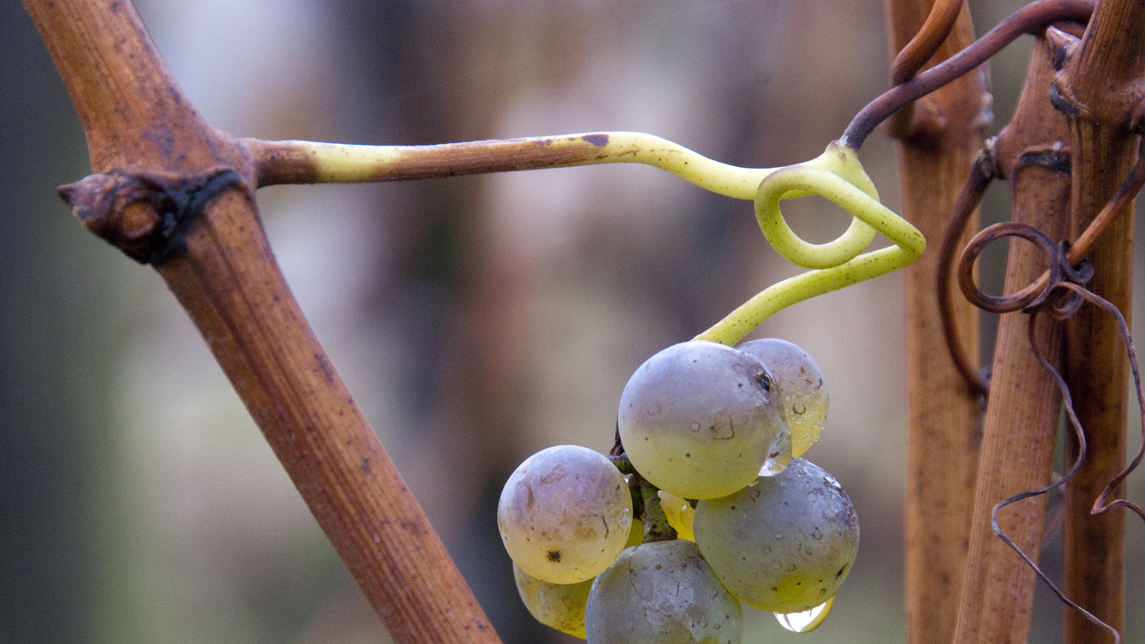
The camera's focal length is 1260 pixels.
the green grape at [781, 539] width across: 13 millimeters
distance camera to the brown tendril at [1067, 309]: 104 millimeters
